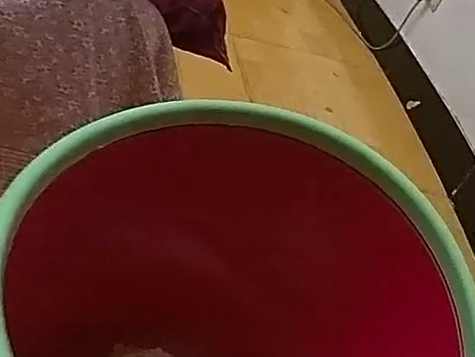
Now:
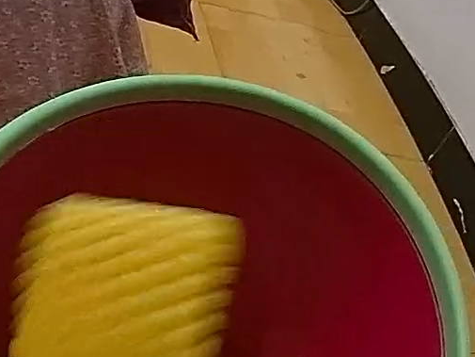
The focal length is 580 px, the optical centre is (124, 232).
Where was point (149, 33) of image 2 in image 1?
[184, 63]
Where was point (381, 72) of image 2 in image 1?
[407, 107]
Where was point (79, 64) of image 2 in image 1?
[117, 90]
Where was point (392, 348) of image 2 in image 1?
out of view
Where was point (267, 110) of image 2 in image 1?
[302, 136]
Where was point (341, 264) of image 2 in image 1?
[368, 284]
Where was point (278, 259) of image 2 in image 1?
[308, 280]
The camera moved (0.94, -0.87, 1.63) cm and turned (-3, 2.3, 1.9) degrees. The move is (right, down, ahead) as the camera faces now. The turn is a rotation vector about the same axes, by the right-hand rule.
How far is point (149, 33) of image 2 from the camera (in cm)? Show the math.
Same point in image 1: (184, 63)
Lens distortion: too large to triangulate
Depth by eye ≈ 126.5 cm
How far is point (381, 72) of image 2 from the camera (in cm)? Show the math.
Same point in image 1: (407, 107)
Lens distortion: too large to triangulate
Depth by eye ≈ 140.6 cm
